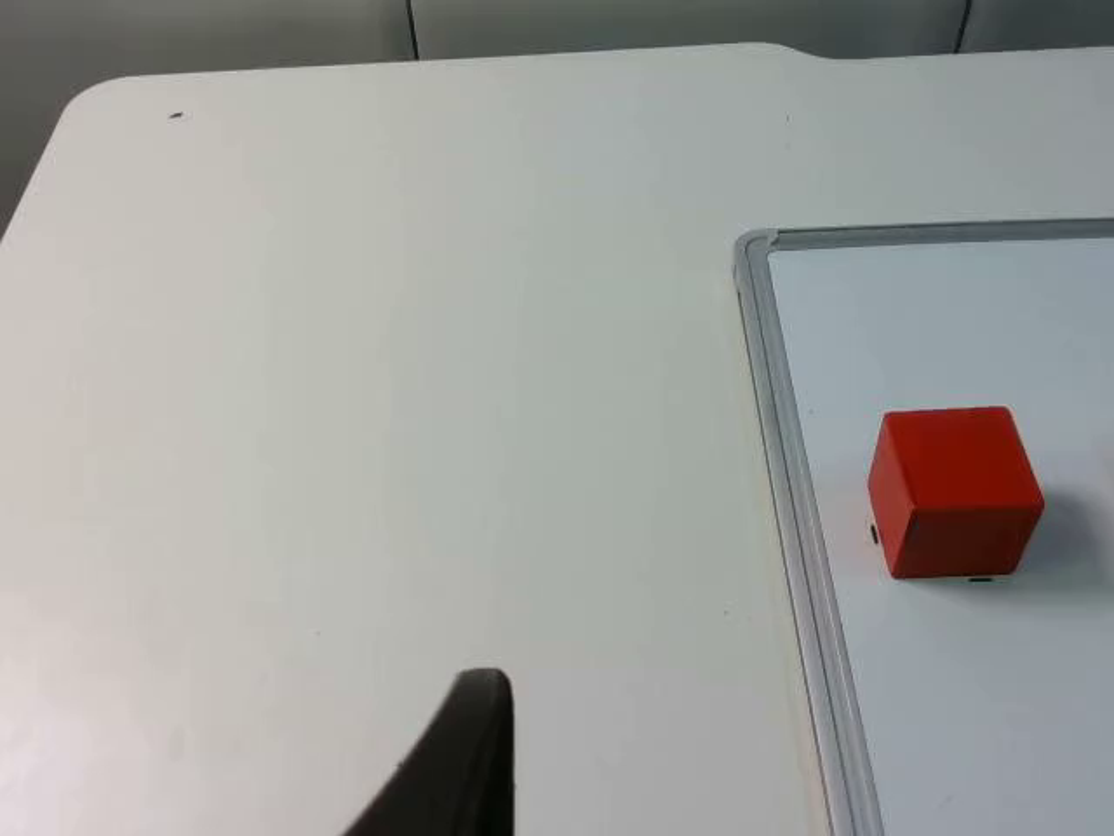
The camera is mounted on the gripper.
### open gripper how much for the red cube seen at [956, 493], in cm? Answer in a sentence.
A gripper closing on the red cube seen at [956, 493] needs an opening of about 7.3 centimeters.

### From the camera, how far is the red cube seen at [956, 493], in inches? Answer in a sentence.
From where the picture was taken, the red cube seen at [956, 493] is about 16.0 inches away.

